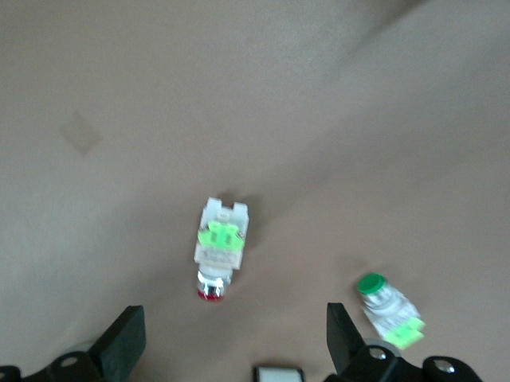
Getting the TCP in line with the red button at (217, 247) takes 2 cm to the left and 1 cm up.
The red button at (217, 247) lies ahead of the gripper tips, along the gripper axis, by 8 cm.
